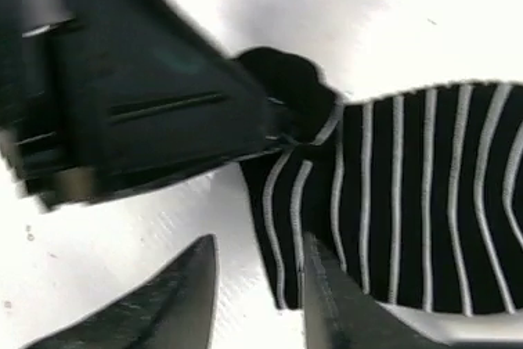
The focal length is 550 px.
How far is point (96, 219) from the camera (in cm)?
26.9
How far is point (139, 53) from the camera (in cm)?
16.6
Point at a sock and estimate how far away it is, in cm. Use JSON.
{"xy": [469, 200], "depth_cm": 18.9}
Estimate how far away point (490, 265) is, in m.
0.183
